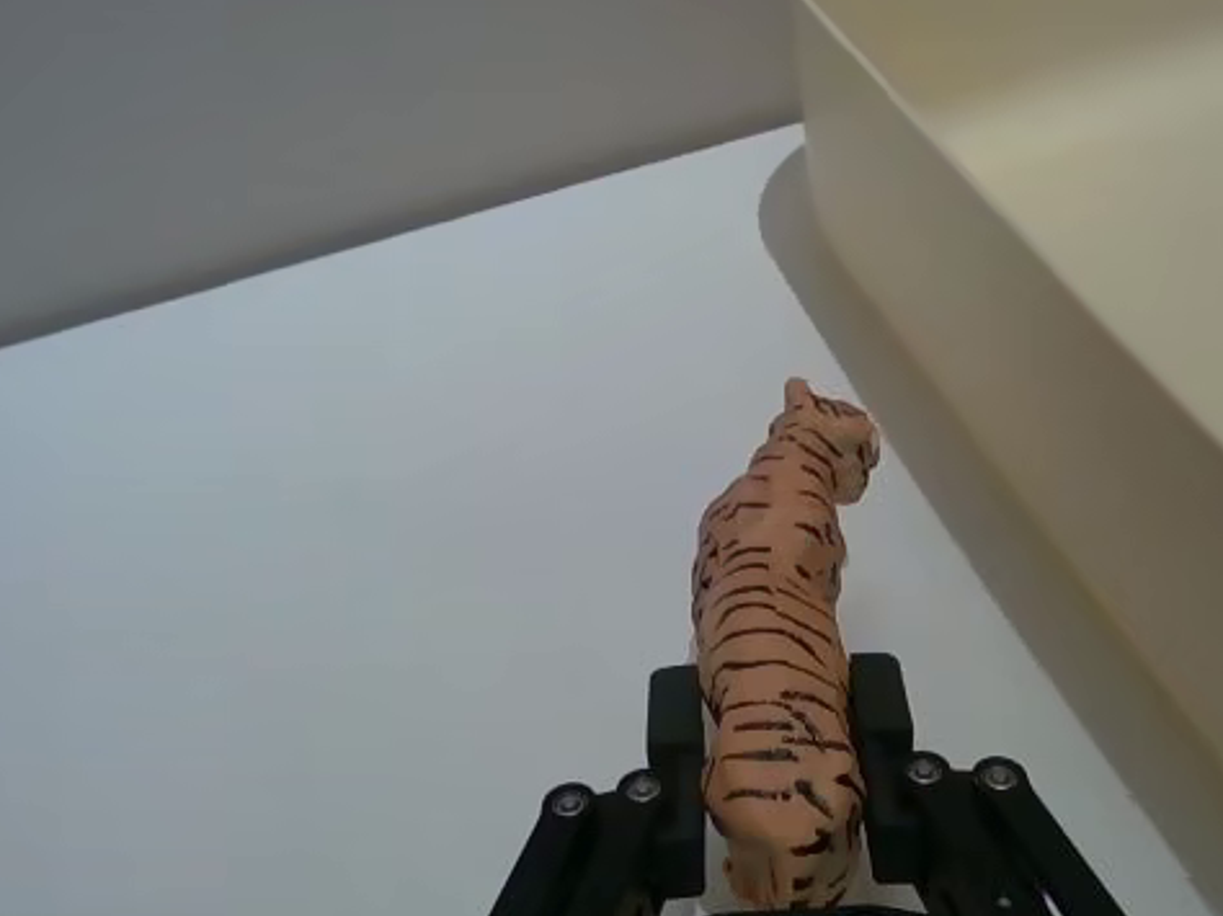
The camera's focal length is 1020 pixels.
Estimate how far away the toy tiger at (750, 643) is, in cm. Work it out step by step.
Physical size ≈ 2.5 cm
Edges: (694, 641), (844, 648)
Size in pixels = sqrt((844 - 694)^2 + (648 - 641)^2) = 150 px
Depth = focal length * physical size / size in pixels = 1020 * 2.5 / 150 = 17.0 cm
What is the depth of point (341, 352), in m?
0.268
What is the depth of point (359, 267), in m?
0.287
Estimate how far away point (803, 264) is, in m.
0.293
